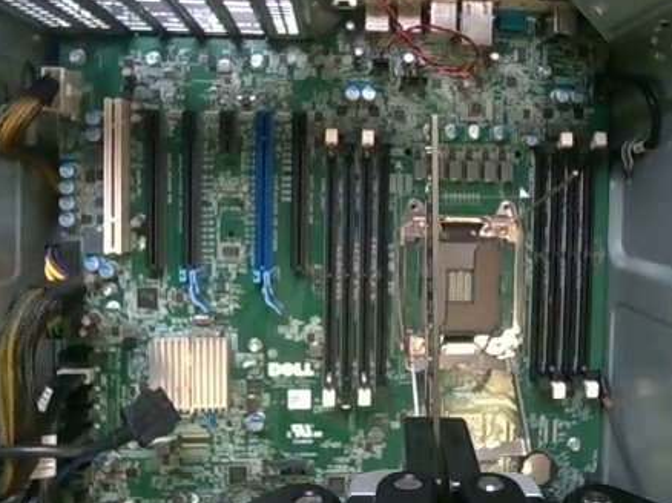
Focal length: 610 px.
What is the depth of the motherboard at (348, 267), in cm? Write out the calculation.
True span ≈ 30.2 cm
Edges: (95, 283), (603, 251)
Apparent span = √((603 − 95)² + (283 − 251)²) = 509 px
Depth = focal length × true span / apparent span = 610 × 30.2 / 509 = 36.2 cm
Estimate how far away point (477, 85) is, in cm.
36.1
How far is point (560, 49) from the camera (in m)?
0.363
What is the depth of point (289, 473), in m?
0.358
